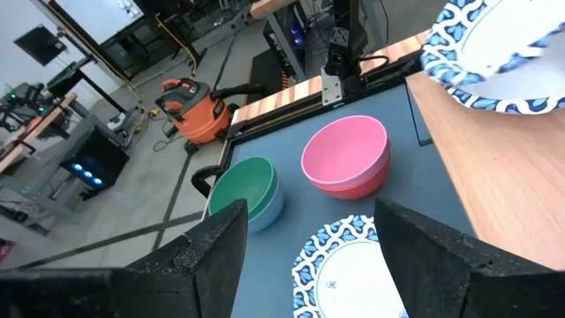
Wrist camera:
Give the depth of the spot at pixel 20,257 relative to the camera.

132.2 in.

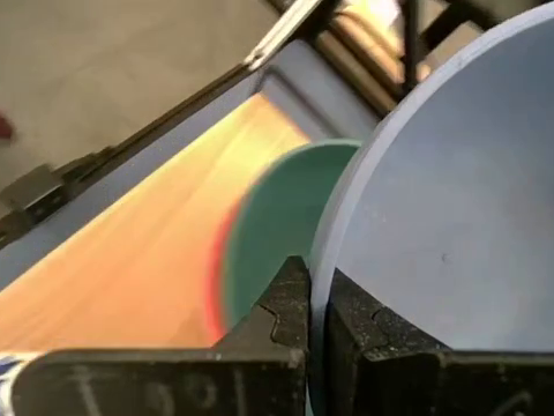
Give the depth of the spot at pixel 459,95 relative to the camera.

4.2 in.

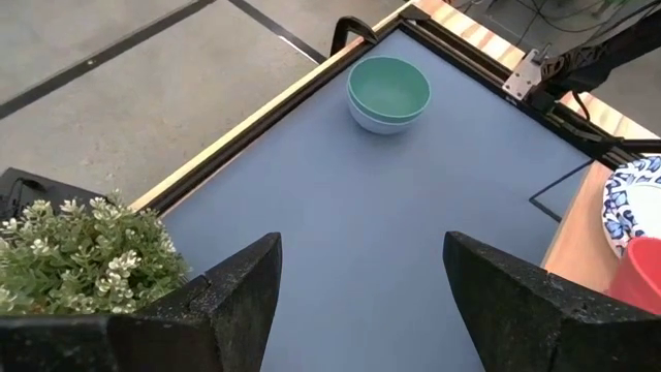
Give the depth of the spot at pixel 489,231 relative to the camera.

24.0 in.

